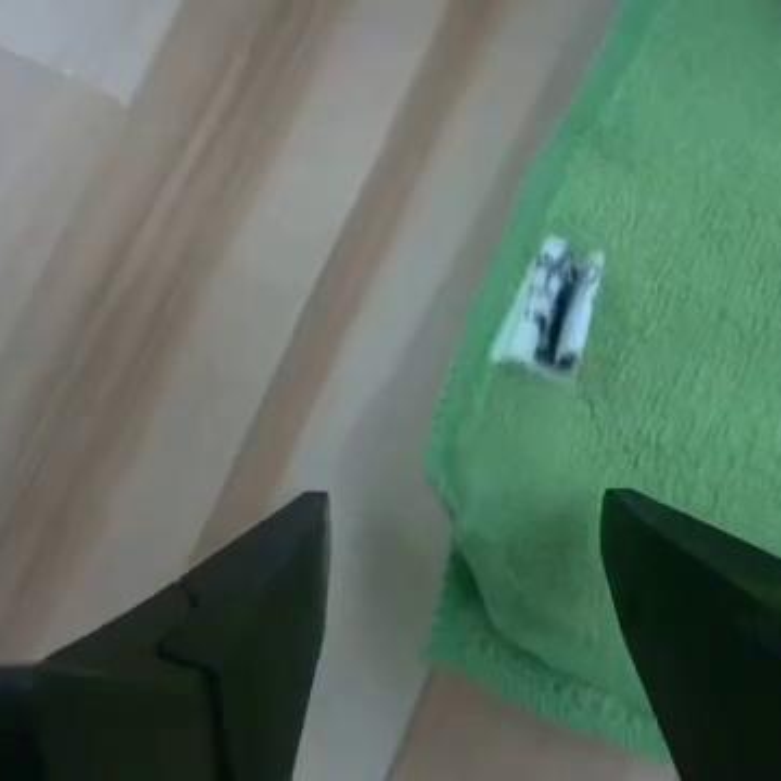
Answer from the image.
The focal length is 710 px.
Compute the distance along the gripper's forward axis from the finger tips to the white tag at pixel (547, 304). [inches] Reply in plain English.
The fingertips would draw level with the white tag at pixel (547, 304) after a forward move of 0.9 inches.

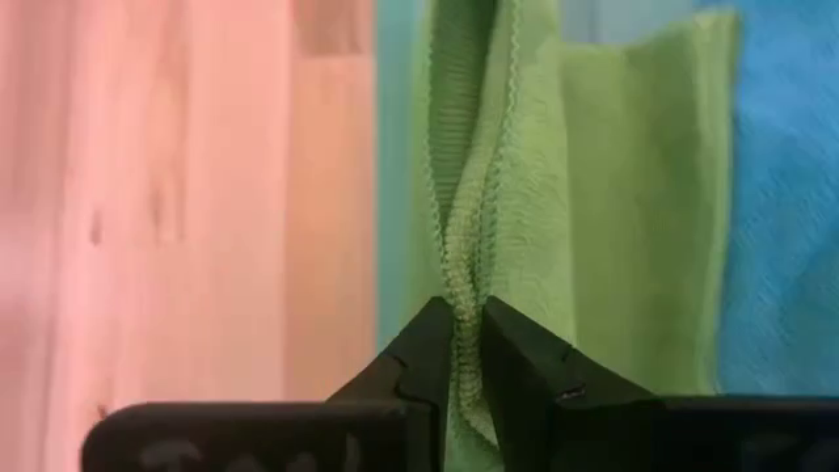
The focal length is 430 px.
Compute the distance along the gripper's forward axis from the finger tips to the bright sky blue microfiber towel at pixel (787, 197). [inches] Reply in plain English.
The fingertips would draw level with the bright sky blue microfiber towel at pixel (787, 197) after a forward move of 1.2 inches.

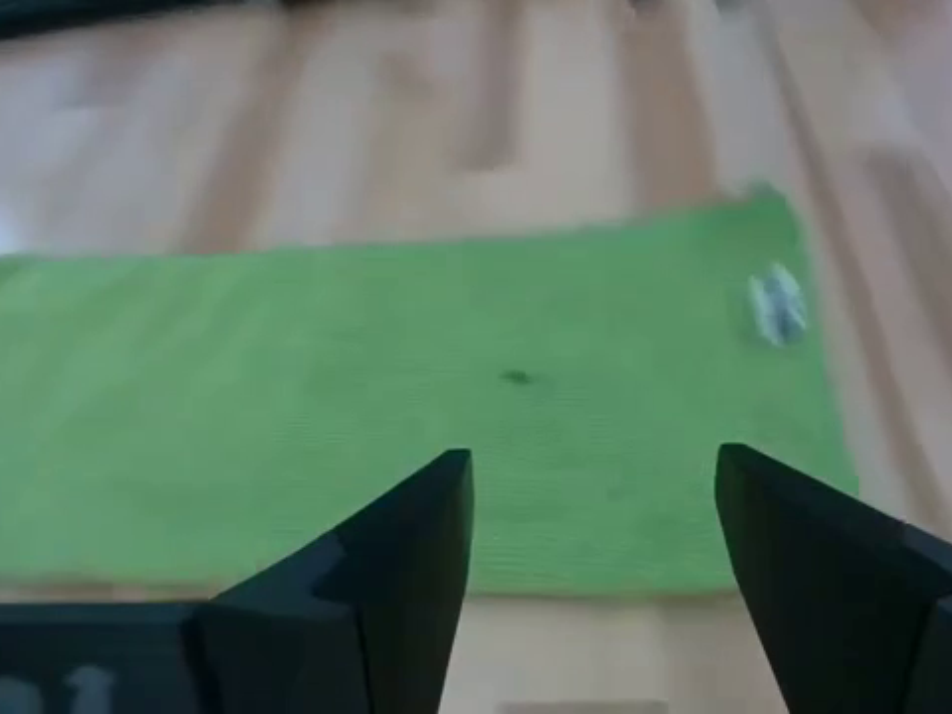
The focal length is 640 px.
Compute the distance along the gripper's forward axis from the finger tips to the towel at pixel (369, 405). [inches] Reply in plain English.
The fingertips would draw level with the towel at pixel (369, 405) after a forward move of 5.1 inches.

